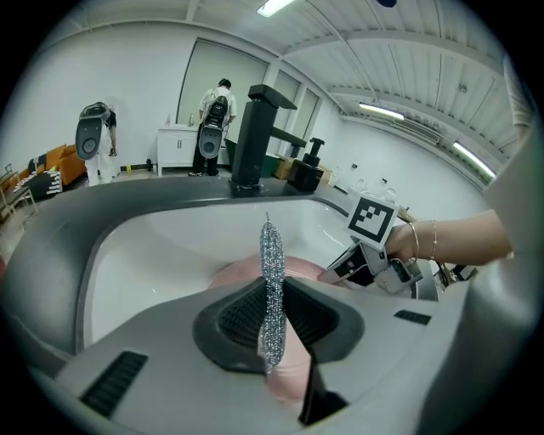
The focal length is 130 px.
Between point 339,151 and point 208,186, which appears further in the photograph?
point 339,151

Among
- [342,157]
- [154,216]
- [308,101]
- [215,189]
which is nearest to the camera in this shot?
[154,216]

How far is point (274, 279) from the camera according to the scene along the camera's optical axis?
0.092 meters

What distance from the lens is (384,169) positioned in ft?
9.729

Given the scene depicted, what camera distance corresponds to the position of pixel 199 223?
0.564 ft

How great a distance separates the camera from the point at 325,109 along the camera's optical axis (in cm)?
291.7

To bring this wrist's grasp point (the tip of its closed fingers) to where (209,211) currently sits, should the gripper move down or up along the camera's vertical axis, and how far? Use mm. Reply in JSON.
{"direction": "up", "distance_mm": 61}

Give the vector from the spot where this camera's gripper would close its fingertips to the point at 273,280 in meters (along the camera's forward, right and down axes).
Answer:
(-0.018, -0.007, -0.005)

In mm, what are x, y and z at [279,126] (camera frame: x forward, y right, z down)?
(2802, 168, -2264)

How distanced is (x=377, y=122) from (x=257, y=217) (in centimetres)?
463.9

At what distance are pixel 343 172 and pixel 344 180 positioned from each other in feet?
0.852

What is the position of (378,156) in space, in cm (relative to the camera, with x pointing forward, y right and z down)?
(300.7, 319.4, -182.1)

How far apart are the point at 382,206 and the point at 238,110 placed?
120.60 inches

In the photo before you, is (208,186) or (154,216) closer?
(154,216)

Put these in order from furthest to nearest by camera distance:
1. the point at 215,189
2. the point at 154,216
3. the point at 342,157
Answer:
the point at 342,157, the point at 215,189, the point at 154,216

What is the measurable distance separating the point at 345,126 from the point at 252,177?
5010 mm

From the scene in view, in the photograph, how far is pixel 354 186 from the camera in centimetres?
350.4

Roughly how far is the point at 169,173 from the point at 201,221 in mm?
2327

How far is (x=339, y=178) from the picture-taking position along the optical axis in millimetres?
3980

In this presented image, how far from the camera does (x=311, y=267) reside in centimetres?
26.1

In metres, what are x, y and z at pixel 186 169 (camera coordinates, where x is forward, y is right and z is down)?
(1.994, -1.551, -0.862)

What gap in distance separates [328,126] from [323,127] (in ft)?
0.859

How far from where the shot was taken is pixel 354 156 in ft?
11.561

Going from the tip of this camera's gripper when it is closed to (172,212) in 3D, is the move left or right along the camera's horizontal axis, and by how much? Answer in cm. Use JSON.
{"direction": "left", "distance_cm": 14.4}

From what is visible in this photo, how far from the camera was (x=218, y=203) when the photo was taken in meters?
0.188

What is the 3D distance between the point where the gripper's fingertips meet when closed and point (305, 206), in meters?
0.226

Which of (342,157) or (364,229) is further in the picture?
(342,157)
